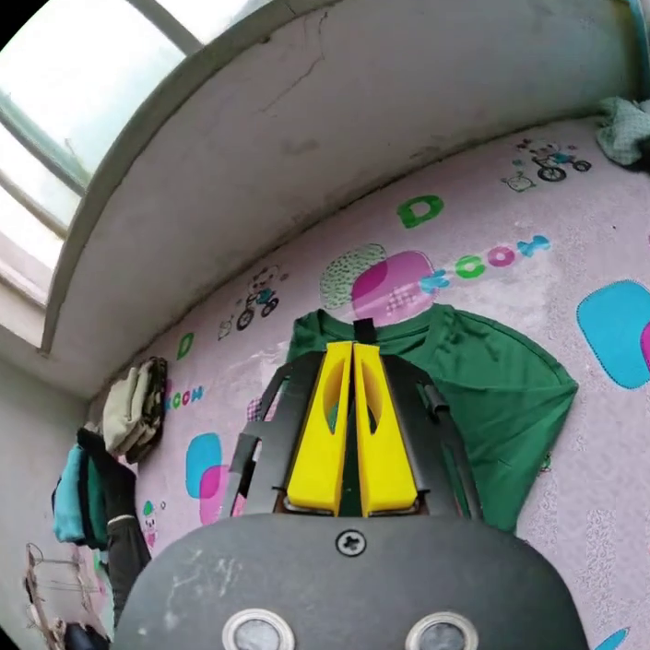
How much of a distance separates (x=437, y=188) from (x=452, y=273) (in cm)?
21.9

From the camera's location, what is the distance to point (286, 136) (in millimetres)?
423

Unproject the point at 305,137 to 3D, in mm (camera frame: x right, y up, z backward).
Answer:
(-45, 359, -429)

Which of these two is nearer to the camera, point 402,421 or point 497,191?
point 402,421

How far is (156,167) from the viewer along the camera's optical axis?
417 millimetres

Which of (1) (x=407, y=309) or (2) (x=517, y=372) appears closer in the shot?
(2) (x=517, y=372)

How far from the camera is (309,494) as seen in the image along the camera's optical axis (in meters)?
0.056

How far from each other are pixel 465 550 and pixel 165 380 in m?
0.773

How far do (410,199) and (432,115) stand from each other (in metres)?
0.193

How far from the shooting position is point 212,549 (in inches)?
1.51

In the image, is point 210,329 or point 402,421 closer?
point 402,421

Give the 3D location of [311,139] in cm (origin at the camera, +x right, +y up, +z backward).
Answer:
(-3.5, 35.7, -43.2)

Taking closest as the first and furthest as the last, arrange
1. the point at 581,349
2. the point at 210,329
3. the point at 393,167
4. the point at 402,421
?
the point at 402,421 < the point at 581,349 < the point at 393,167 < the point at 210,329

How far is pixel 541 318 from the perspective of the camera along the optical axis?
0.223m

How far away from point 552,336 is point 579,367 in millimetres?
45

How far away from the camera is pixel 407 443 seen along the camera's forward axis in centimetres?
6.7

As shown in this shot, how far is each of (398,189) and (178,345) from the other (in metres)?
0.697

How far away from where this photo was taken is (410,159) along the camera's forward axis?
1.542 feet

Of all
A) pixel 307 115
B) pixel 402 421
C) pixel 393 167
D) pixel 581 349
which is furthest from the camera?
pixel 393 167

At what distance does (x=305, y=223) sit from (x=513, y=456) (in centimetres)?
58.3

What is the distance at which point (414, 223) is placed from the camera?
40.6cm

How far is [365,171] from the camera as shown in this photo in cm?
49.3

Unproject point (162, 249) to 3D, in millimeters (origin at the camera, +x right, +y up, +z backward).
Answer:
(-414, 193, -580)
